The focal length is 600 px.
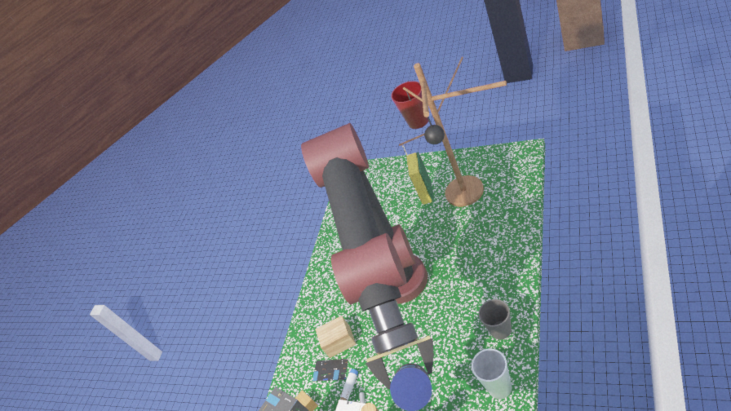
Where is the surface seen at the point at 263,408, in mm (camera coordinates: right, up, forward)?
(-205, -406, 1208)

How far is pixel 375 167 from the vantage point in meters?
1.86

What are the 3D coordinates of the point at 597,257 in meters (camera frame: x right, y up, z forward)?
(0.884, -0.197, 2.296)

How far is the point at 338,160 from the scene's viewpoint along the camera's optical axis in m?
1.23

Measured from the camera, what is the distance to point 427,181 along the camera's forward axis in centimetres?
150.1

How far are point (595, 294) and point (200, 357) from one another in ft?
5.56

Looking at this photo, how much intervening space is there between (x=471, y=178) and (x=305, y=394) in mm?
722

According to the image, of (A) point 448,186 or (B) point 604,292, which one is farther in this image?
(B) point 604,292

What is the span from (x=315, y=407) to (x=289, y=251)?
62.22 inches

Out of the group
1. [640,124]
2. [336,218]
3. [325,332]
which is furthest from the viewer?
[325,332]

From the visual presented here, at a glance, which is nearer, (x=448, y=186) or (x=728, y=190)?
(x=448, y=186)

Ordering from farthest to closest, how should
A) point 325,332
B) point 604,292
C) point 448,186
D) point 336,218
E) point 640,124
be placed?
1. point 604,292
2. point 448,186
3. point 325,332
4. point 336,218
5. point 640,124

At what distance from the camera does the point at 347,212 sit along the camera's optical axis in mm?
1171

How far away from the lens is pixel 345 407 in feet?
3.82

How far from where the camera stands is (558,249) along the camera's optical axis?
7.819 ft

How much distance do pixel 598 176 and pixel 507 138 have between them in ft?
1.64

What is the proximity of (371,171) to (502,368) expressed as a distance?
80.1cm

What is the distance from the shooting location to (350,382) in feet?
4.54

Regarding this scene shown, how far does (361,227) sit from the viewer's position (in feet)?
3.78

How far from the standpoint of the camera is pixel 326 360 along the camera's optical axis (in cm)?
146.7

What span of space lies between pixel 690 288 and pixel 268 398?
1584 mm

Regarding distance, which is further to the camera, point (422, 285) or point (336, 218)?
point (422, 285)

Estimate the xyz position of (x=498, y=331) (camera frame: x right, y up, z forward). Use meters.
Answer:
(0.287, -0.271, 1.298)
